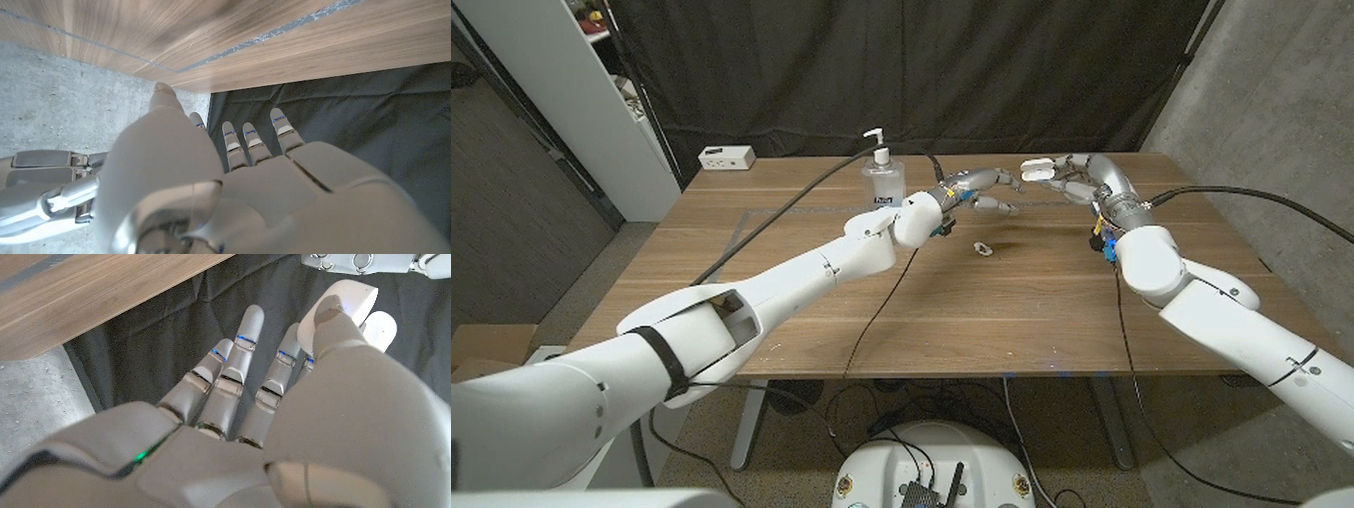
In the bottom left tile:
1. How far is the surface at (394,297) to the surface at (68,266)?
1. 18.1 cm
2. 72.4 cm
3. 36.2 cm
2
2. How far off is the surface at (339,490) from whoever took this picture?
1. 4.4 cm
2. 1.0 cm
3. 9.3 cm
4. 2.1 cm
1
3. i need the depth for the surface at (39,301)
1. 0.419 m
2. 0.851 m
1
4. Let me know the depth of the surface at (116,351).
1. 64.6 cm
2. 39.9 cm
1
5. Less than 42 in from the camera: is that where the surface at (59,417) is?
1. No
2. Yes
2
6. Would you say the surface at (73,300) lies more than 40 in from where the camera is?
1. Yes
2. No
2
